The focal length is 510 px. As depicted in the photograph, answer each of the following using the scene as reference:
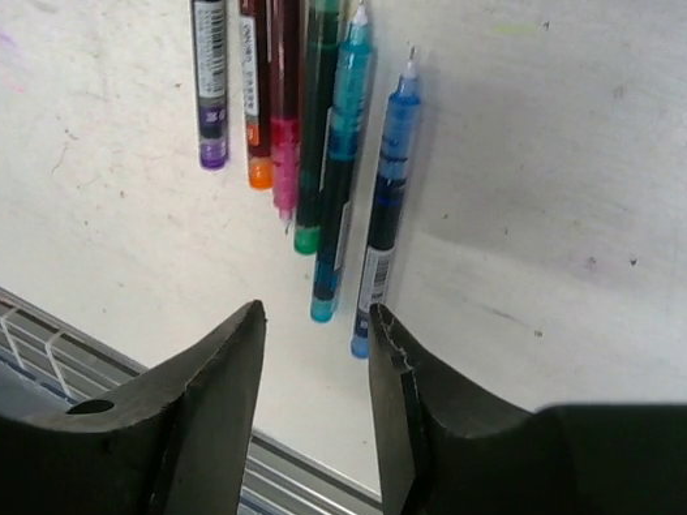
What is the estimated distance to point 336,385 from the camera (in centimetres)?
24.2

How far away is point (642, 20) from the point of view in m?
0.114

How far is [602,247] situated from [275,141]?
0.344 ft

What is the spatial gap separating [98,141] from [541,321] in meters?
0.192

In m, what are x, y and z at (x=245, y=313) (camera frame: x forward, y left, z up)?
(0.135, 0.026, -0.015)

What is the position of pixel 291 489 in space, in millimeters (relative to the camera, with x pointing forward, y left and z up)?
(337, 35, -154)

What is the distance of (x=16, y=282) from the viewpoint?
334 millimetres

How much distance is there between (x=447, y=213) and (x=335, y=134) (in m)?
0.043

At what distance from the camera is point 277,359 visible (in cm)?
25.1

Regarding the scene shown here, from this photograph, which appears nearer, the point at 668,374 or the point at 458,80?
the point at 458,80

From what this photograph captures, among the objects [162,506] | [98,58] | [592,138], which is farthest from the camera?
[98,58]

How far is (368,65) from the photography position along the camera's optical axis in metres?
0.145

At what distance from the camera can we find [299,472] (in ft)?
1.035

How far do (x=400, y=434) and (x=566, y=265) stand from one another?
98mm

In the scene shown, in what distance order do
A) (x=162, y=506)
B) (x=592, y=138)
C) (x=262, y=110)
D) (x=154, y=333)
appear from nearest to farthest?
(x=162, y=506), (x=592, y=138), (x=262, y=110), (x=154, y=333)

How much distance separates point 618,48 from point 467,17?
1.44 inches

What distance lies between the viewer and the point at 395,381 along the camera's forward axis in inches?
3.58

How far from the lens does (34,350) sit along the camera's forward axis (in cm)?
39.8

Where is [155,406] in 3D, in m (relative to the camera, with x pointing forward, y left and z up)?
(0.075, 0.028, -0.022)

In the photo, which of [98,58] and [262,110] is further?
[98,58]

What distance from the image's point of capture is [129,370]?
1.079ft

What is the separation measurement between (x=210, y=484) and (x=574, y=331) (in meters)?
0.128

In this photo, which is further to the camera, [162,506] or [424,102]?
[424,102]
